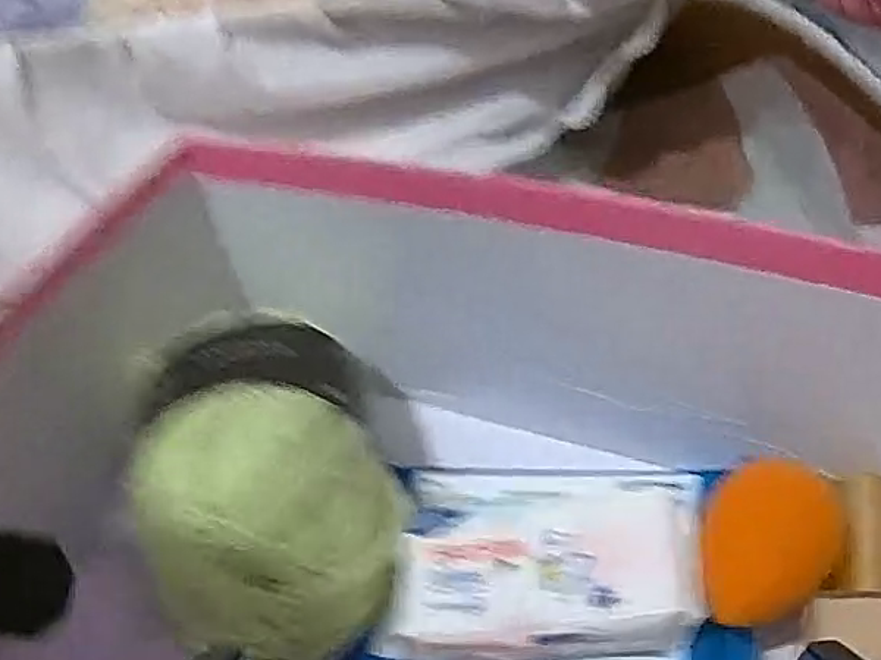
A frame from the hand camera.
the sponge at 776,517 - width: 3.8 cm
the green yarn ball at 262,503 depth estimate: 28.2 cm
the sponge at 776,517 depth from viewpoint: 28.0 cm
